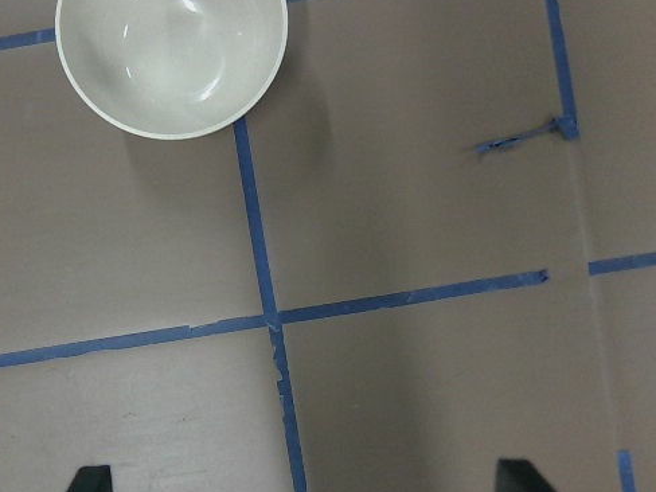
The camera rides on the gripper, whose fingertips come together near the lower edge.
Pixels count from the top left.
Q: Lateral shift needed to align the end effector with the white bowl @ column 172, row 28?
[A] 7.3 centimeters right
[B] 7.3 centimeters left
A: [B] 7.3 centimeters left
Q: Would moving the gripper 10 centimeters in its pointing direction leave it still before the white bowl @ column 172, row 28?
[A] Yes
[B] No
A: [A] Yes
